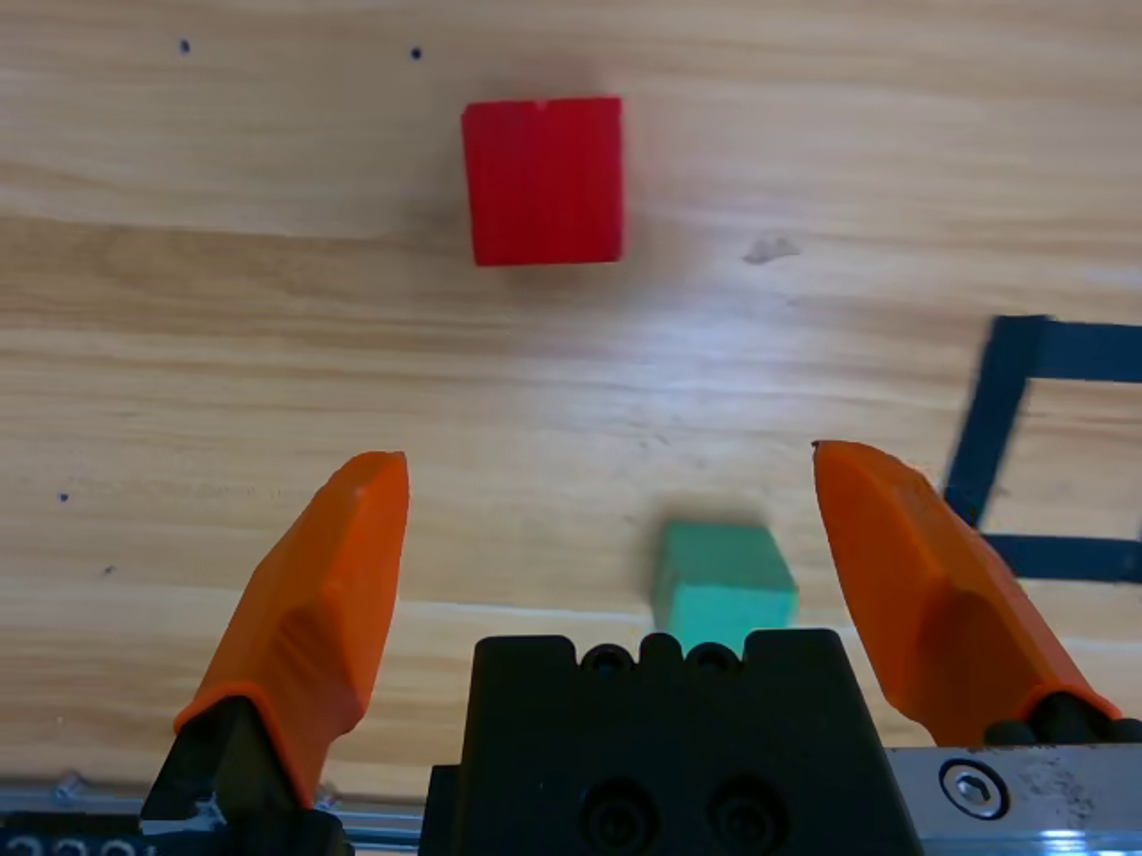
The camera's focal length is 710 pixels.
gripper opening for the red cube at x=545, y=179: 3.9 cm
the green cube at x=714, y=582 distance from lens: 22.8 cm
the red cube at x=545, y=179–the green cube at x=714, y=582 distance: 13.5 cm
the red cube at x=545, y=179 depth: 17.6 cm
